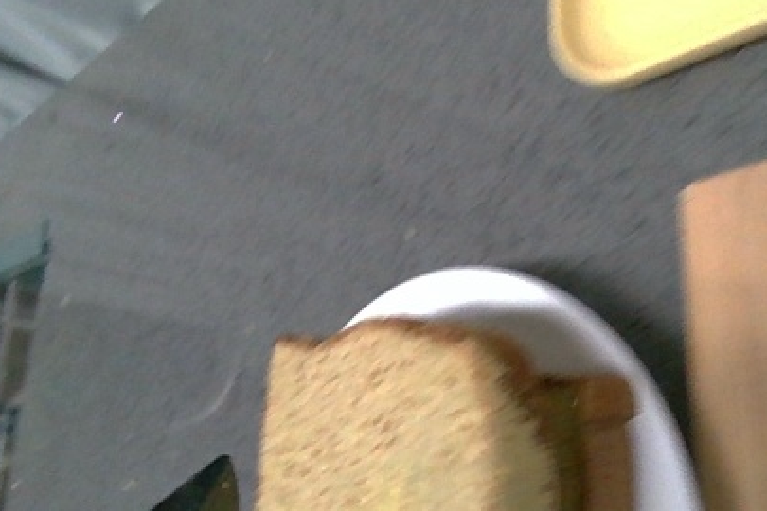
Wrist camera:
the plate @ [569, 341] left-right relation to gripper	right
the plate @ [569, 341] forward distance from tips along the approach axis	11 cm
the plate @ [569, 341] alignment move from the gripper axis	right by 2 cm, down by 5 cm
